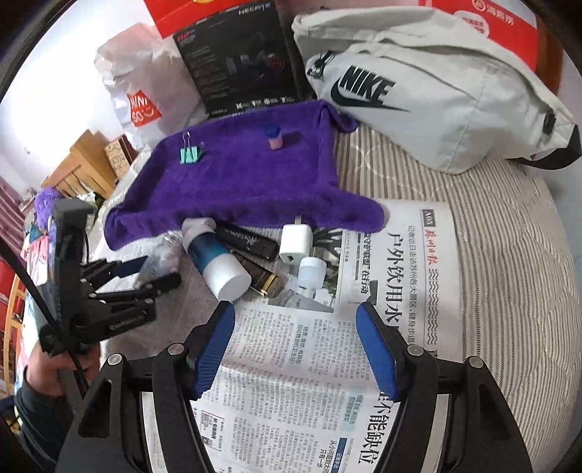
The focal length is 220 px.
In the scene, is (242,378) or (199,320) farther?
(199,320)

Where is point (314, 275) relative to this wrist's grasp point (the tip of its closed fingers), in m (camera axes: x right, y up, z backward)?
(0.015, 0.013, -0.055)

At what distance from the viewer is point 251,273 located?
0.677 ft

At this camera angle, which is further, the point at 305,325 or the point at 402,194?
the point at 402,194

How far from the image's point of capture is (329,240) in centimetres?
21.5

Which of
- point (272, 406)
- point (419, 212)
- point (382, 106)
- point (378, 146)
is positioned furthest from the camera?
point (378, 146)

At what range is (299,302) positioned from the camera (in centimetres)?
19.3

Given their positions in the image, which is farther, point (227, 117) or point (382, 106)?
point (227, 117)

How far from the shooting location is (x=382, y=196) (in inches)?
9.00

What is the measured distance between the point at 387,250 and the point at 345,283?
1.96 inches

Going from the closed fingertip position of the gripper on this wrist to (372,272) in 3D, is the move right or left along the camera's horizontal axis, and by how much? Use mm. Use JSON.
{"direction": "right", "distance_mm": 67}

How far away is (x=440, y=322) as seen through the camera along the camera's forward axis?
0.153m

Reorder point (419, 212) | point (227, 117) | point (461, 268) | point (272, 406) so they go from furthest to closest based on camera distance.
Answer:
point (227, 117) > point (419, 212) > point (461, 268) > point (272, 406)

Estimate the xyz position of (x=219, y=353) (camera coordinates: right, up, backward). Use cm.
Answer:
(-3.4, -4.7, -8.7)

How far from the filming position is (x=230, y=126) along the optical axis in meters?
0.335

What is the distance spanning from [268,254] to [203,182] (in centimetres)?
17.4

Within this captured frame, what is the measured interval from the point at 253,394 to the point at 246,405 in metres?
0.013

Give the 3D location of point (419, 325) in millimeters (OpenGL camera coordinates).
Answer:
(102, -64, -158)

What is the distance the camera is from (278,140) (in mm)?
283

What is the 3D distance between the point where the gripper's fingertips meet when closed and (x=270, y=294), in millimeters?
74

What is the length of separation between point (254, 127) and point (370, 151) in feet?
0.634

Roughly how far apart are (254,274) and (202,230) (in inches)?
2.56

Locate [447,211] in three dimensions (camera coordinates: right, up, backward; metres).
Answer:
(0.154, 0.036, -0.187)

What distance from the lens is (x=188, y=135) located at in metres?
0.320

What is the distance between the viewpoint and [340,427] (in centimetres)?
12.9

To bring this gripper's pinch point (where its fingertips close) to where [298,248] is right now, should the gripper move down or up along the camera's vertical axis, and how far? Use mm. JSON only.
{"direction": "up", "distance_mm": 36}

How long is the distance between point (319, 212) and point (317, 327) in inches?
4.08
